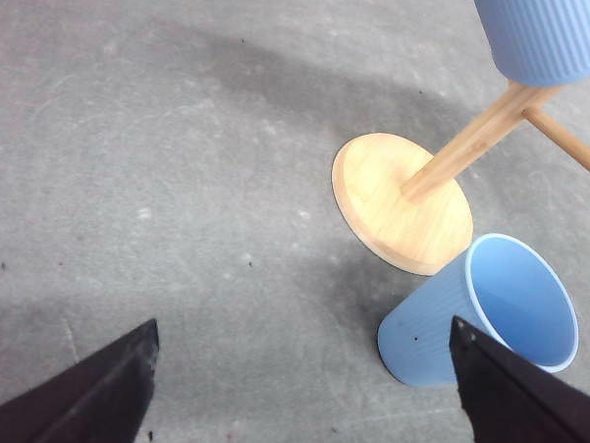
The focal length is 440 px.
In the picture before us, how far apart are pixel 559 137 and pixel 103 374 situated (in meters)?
0.301

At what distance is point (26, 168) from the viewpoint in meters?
0.288

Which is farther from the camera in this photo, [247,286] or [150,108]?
[150,108]

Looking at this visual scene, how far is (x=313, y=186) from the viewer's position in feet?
1.277

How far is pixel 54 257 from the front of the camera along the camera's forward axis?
268mm

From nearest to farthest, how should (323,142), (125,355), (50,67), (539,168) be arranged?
(125,355)
(50,67)
(323,142)
(539,168)

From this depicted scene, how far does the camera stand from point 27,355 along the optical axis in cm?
23.7

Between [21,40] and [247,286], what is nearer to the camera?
[247,286]

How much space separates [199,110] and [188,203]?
95mm

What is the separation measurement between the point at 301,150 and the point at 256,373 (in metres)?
0.205

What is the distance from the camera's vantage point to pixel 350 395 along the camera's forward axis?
11.92 inches

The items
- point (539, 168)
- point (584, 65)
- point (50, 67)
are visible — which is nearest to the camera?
point (584, 65)

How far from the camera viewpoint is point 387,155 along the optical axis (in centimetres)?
43.5

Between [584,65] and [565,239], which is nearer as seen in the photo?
[584,65]

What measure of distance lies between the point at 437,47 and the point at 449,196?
0.289 m

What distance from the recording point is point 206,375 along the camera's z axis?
0.269 metres

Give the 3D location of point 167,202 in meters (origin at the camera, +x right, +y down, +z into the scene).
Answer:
(-0.090, -0.013, 0.319)

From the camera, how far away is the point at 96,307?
0.263 meters

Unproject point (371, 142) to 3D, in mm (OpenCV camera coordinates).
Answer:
(75, -77, 435)

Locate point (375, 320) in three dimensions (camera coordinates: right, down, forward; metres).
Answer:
(0.062, 0.077, 0.343)

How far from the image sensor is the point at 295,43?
19.14 inches

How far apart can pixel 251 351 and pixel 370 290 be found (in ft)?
0.378

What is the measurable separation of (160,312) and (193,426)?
2.72 inches
